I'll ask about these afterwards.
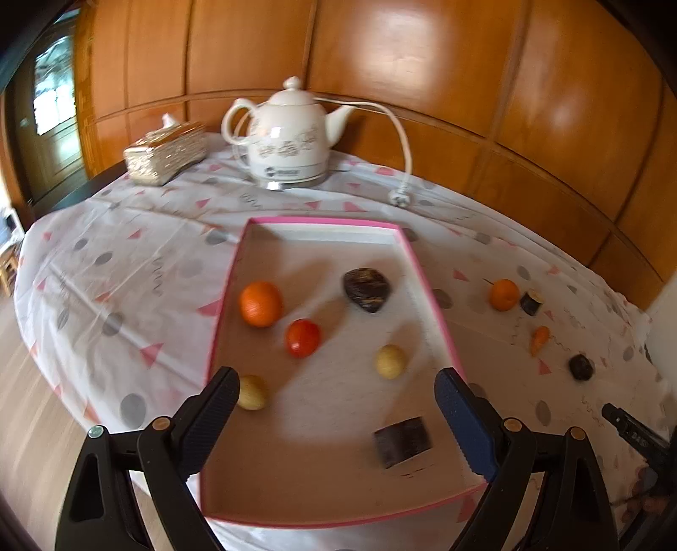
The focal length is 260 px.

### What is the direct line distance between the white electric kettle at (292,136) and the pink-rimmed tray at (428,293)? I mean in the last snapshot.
31.1 cm

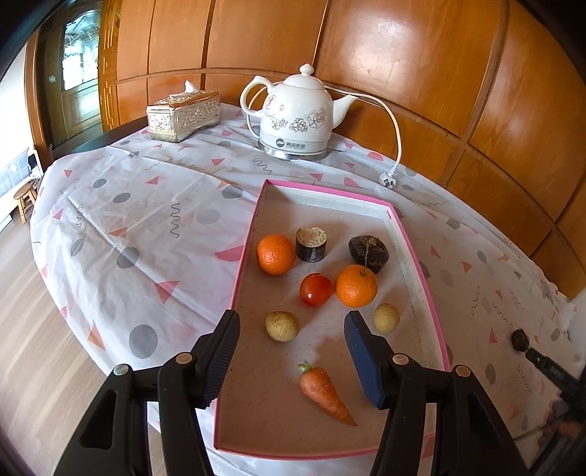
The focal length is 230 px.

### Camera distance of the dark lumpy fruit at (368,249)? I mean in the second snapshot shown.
23.0 cm

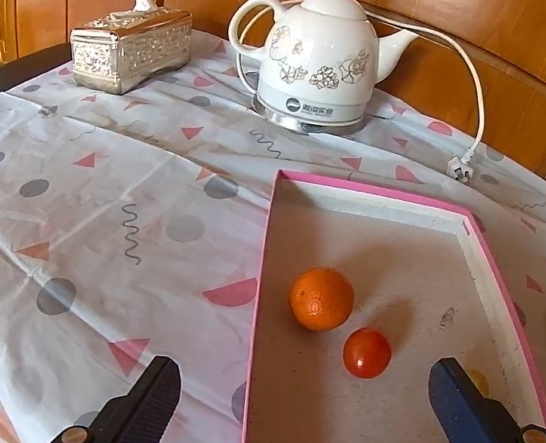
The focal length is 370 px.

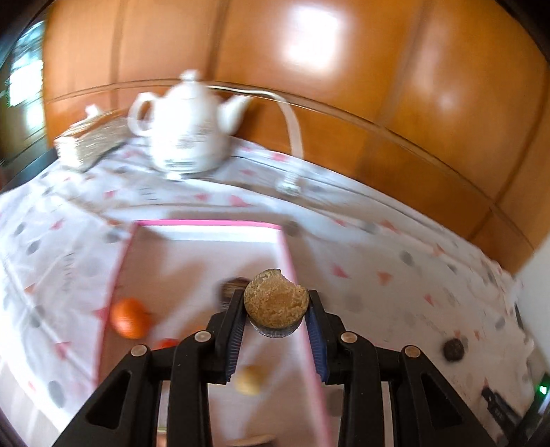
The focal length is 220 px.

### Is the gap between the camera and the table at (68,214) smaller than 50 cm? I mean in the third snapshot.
yes

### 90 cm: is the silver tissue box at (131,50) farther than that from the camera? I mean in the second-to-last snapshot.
no

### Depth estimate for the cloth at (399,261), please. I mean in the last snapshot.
32.3 cm

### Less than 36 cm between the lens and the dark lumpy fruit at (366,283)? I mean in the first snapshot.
yes

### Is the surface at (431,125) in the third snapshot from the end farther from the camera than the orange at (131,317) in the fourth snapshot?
yes

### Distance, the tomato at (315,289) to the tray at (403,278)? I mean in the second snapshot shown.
12.7 cm

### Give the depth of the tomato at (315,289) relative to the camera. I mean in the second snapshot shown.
19.0 cm

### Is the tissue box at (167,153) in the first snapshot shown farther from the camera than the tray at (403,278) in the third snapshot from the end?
yes

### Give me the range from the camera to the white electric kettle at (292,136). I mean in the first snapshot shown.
34.8 cm

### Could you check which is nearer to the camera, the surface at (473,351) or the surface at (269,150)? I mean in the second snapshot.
the surface at (473,351)

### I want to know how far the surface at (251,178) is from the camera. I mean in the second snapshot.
33.6 cm

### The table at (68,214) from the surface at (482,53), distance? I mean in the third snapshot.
53.9 cm

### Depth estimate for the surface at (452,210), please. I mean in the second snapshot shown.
40.2 cm

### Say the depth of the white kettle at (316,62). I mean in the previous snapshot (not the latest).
38.7 cm

